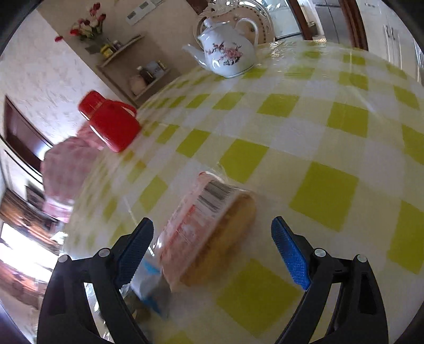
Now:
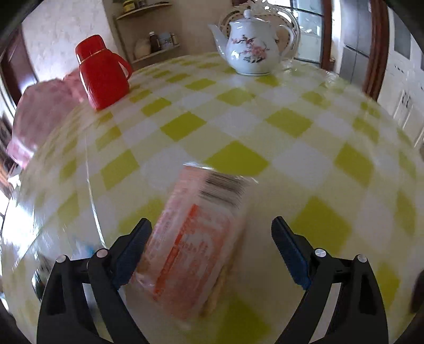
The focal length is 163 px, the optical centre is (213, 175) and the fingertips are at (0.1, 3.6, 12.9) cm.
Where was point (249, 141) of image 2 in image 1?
[247, 136]
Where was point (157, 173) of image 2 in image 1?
[183, 187]
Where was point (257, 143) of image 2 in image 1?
[255, 134]
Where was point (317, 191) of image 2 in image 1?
[315, 157]
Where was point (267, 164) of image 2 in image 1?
[266, 149]
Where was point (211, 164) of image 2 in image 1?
[221, 166]
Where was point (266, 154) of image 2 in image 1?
[263, 141]
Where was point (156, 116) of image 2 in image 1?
[170, 142]
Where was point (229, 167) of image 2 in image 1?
[236, 164]
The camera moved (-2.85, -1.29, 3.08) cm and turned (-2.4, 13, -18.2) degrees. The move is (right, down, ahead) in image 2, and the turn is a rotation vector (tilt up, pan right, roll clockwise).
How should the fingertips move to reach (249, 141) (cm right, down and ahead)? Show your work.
Match in image 1: (247, 136)
Lens distortion: small
Without the rotation = (247, 136) rotated by (2.4, -13, 18.2) degrees = (222, 137)
Shift in x = 222 − 249 = -27 px
Pixels from centre = 222 − 213 = 9 px
Depth = (focal length × move right − pixels from centre × move ahead) ÷ shift = (163 × (-2.85) − 9 × 3.08) ÷ (-27) = (-464.55 − 27.72) ÷ (-27) = -492.27 ÷ (-27) = 18.2 cm
Right of the camera ≈ 4.2 cm
Down from the camera ≈ -3.9 cm
From the fingertips = (right, down, depth) − fingertips = (4.2, -3.9, 18.2) − (0.1, 3.6, 12.9) = (4.1, -7.5, 5.3) cm
Between the fingers? no
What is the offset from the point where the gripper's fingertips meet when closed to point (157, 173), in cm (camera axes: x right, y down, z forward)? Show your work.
Match in image 1: (183, 187)
Lens distortion: too large to triangulate
Depth by eye ≈ 17.9 cm
Right of the camera ≈ -6.4 cm
Down from the camera ≈ -0.2 cm
From the fingertips = (right, down, depth) − fingertips = (-6.4, -0.2, 17.9) − (0.1, 3.6, 12.9) = (-6.5, -3.8, 5.0) cm
Between the fingers? no
